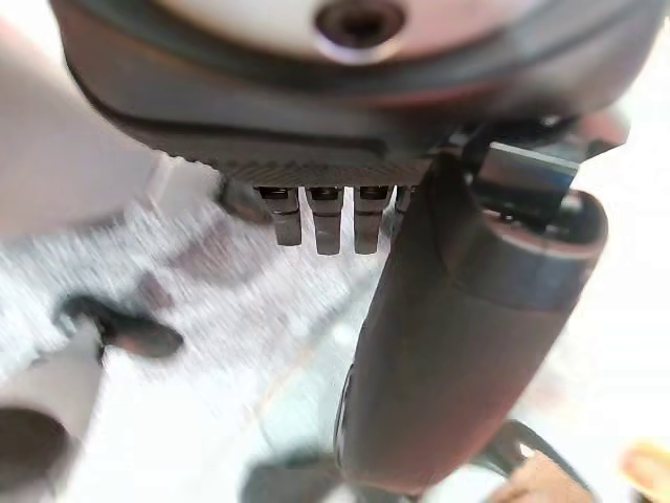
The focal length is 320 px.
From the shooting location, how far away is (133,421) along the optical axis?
0.608 metres

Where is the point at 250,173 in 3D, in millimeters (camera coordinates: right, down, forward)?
(-24, -23, 77)

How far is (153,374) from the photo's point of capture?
59.6cm

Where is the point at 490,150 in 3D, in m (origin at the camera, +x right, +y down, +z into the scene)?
(0.023, -0.019, 0.052)

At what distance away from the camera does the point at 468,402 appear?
0.252 feet

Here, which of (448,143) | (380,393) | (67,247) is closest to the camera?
(448,143)

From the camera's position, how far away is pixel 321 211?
0.145m

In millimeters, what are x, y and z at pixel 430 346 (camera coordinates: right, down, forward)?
(18, 18, 72)

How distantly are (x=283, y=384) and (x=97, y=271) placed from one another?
1.245 ft

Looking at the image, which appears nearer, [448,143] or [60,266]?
[448,143]

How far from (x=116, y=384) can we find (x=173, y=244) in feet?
0.938

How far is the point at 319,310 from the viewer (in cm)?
64.5

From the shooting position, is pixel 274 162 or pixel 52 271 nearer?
pixel 274 162

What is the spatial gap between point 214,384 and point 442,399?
0.646 meters

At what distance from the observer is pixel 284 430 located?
1.791 feet

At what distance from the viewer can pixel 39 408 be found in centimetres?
29.5

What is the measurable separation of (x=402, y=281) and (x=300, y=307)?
57.6 cm

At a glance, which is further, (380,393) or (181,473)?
(181,473)

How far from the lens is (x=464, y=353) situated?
0.224ft

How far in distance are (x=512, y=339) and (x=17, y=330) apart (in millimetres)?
757

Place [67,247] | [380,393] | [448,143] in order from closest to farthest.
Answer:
[448,143]
[380,393]
[67,247]

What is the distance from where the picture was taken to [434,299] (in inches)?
2.62

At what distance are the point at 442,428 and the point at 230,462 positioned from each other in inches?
28.37
